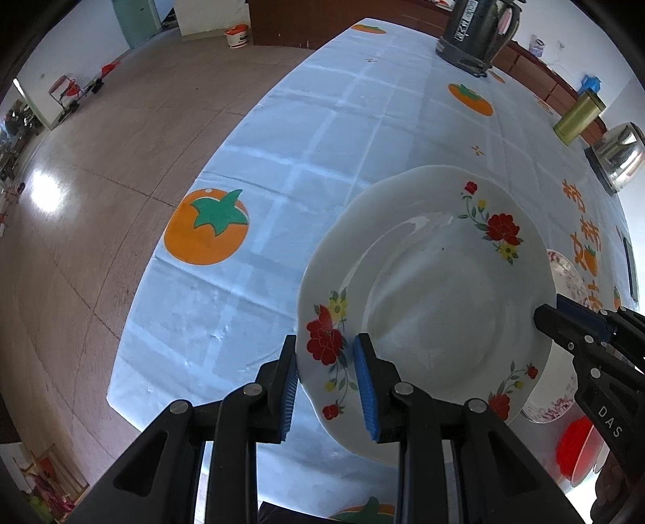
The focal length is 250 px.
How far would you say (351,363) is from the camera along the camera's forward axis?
0.400 feet

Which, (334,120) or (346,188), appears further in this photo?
(334,120)

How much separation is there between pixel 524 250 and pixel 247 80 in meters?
2.140

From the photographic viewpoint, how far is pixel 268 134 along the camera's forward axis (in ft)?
0.775

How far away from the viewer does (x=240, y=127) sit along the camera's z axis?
0.240m

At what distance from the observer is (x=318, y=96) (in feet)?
0.848

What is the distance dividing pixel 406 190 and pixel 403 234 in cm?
2.4

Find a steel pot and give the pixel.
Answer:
[619, 155]

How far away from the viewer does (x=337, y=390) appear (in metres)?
0.112

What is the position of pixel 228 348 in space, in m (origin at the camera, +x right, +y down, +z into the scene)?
(-0.076, 0.055, 0.180)

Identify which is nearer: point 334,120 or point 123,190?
point 334,120

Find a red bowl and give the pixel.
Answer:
[577, 448]

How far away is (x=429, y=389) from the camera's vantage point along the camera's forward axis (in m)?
0.134

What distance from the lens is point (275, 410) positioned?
70 mm

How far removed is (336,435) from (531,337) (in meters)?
0.143

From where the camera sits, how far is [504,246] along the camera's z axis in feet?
0.423

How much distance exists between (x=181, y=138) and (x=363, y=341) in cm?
175.0

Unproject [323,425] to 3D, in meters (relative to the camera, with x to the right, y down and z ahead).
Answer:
(-0.001, 0.071, 0.105)

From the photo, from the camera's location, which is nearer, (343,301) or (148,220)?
(343,301)
